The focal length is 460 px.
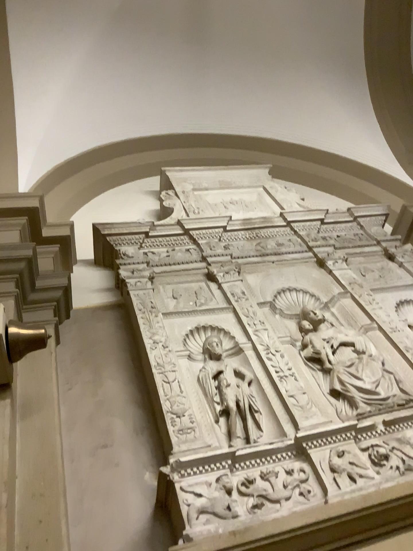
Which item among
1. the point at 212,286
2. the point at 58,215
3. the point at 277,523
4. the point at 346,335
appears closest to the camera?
the point at 277,523

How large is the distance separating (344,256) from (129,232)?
1528mm

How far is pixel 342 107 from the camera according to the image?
4.43m

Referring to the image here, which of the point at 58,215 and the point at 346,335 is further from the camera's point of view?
the point at 58,215

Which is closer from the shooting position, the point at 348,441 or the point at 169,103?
the point at 348,441

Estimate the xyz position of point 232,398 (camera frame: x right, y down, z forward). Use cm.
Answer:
(12, 58, 217)

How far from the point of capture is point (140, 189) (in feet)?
13.6

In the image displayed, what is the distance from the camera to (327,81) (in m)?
4.42

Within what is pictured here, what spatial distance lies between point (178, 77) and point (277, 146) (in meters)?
1.17

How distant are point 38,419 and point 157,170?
9.49ft

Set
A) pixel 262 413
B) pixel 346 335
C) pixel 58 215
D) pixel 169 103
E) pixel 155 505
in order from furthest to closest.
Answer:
pixel 169 103, pixel 58 215, pixel 346 335, pixel 262 413, pixel 155 505

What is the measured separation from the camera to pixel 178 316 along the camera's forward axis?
8.50 ft

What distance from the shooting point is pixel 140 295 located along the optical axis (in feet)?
8.66

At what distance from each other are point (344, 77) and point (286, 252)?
2181 mm

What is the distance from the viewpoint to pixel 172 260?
119 inches

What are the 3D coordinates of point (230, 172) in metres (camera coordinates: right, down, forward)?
(0.20, -0.89, 4.01)

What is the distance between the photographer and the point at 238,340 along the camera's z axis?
2.51 m

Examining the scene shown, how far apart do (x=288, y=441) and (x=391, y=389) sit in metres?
0.66

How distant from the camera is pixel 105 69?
397 centimetres

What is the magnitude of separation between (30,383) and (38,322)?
42 cm

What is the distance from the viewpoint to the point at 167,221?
133 inches

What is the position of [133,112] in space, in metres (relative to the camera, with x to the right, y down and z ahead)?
(-0.68, -1.49, 4.23)

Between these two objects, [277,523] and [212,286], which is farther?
[212,286]
